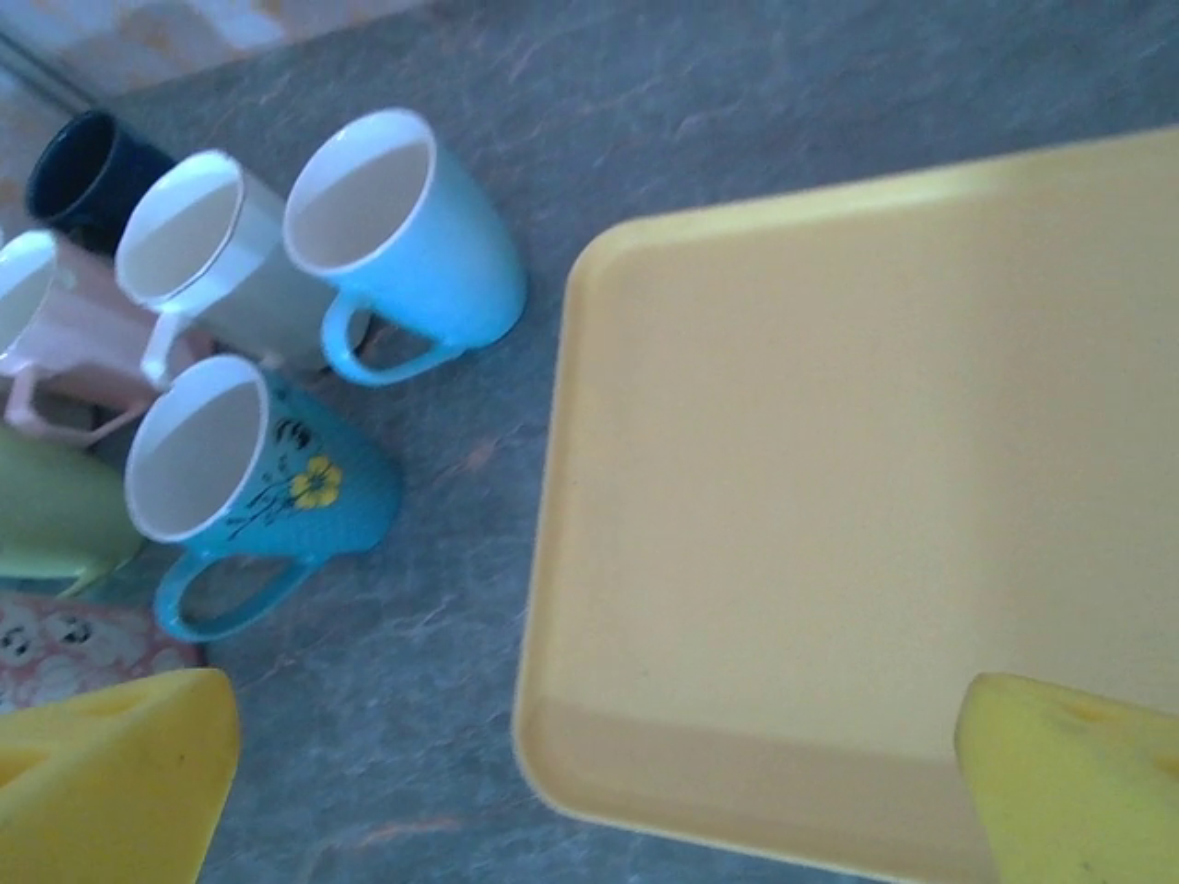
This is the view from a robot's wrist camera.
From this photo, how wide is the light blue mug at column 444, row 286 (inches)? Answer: 3.3 inches
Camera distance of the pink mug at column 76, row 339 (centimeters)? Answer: 39.2 centimeters
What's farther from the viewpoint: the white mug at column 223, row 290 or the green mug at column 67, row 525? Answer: the green mug
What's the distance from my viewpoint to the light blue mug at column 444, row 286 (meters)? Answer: 0.327 meters
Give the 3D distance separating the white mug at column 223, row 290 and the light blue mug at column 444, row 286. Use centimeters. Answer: 10.8 centimeters
